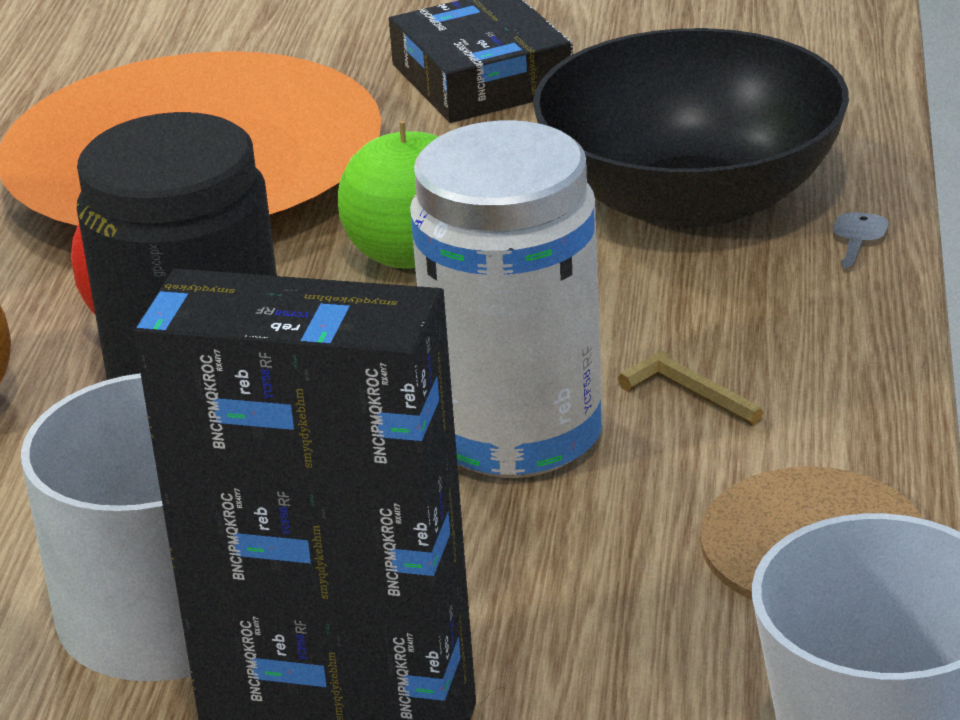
i need the depth for the box at 476,54

1194 millimeters

i need the depth for pixel 462,198

863 millimeters

i need the depth for the jar at 513,291

877 millimeters

i need the depth for the bowl at 695,121

1154 millimeters

